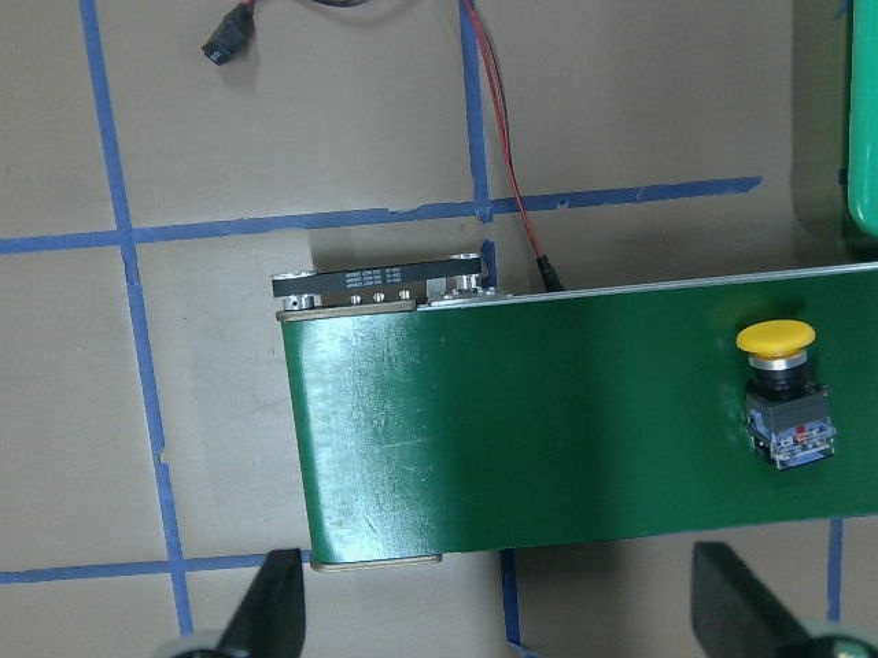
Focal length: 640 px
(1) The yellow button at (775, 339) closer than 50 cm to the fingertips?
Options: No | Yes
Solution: Yes
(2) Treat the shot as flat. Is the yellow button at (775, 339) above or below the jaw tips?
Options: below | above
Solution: above
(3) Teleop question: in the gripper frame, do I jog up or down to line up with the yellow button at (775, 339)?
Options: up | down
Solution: up
